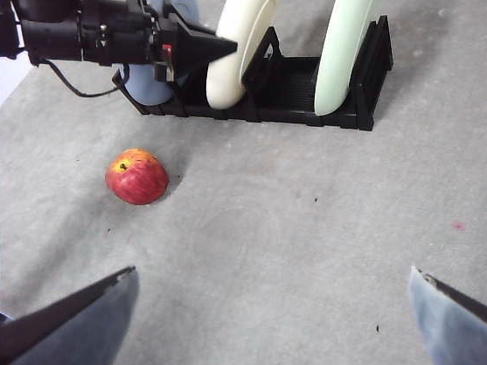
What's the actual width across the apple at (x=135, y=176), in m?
0.074 meters
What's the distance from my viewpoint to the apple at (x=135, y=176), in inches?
20.1 inches
